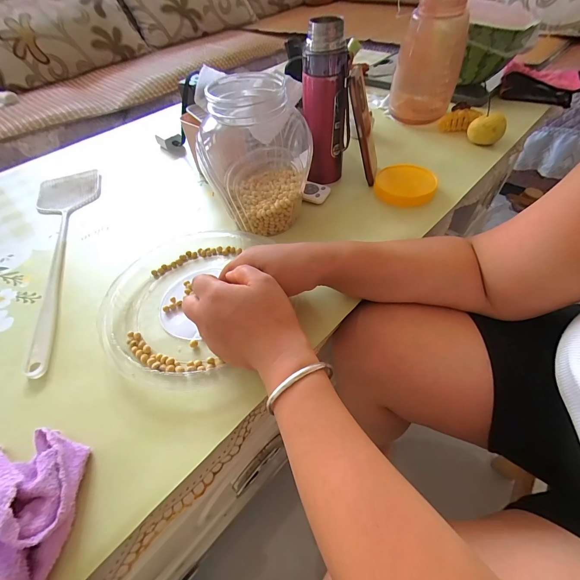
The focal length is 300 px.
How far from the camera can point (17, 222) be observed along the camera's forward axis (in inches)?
20.70

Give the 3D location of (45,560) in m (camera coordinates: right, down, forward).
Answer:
(-0.179, 0.198, 0.220)

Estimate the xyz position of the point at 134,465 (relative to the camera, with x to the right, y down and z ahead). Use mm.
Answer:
(-139, 157, 269)

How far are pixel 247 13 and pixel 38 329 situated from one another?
6.749 feet

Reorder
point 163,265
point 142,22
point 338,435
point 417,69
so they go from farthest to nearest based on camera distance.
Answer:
1. point 142,22
2. point 417,69
3. point 163,265
4. point 338,435

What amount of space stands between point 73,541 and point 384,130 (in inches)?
30.11

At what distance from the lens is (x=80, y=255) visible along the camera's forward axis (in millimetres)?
453

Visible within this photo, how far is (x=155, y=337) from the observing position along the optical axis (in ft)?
1.15

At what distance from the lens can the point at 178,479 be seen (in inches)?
10.24

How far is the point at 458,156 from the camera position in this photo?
55.4 cm

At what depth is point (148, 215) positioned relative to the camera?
508mm

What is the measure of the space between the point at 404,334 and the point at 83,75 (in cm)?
166.1

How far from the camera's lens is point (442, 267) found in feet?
1.09

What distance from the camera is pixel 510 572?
0.23 meters

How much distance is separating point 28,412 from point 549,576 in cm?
47.7

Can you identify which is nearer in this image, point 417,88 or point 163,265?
point 163,265

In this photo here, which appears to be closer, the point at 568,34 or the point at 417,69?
the point at 417,69

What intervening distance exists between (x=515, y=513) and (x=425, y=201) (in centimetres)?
40.7

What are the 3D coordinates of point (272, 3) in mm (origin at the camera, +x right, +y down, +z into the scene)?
(-104, -1664, 1748)

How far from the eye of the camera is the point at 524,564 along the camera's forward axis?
0.768ft

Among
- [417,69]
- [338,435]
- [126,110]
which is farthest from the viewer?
[126,110]

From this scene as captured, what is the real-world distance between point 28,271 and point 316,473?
0.49 meters

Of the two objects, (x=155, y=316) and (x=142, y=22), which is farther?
(x=142, y=22)
